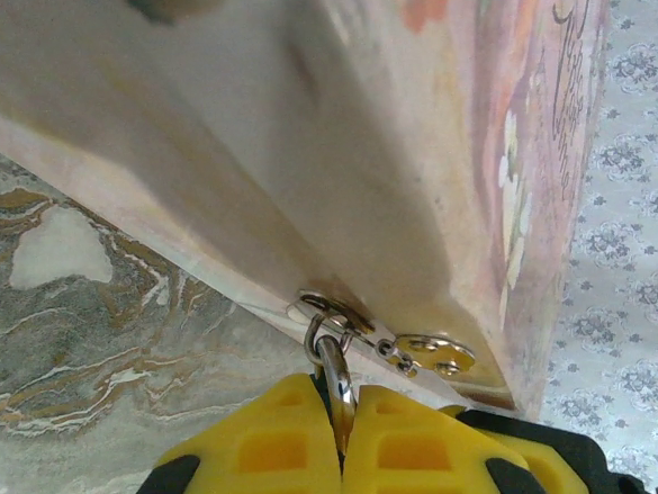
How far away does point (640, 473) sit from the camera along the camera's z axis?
56.3cm

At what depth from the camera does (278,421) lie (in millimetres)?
74

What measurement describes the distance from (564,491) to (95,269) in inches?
4.89

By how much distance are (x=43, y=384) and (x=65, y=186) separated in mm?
44

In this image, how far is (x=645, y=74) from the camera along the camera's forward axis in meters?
0.559

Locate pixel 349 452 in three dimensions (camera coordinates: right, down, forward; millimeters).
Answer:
(3, 30, 64)

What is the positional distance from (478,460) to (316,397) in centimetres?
3.1

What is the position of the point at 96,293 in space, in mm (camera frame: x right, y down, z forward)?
(-55, 11, 104)

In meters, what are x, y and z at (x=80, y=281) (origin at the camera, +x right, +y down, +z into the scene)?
(-0.057, 0.008, 0.101)

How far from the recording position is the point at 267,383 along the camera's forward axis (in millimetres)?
163

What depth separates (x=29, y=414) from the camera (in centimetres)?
9.6

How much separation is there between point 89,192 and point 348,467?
0.248ft

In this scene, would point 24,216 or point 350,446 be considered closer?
point 350,446

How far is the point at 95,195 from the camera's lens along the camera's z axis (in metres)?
0.094

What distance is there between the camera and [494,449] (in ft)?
0.211

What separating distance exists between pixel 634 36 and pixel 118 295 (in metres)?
0.703

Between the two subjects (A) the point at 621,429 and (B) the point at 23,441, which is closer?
(B) the point at 23,441

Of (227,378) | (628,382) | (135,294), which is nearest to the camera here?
(135,294)

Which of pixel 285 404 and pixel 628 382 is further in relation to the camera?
pixel 628 382

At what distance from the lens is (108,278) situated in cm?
10.6

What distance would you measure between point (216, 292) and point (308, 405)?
67 mm

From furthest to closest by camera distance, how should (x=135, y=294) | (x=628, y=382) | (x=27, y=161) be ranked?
(x=628, y=382) > (x=135, y=294) > (x=27, y=161)

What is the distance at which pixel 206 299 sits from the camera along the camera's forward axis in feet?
0.437
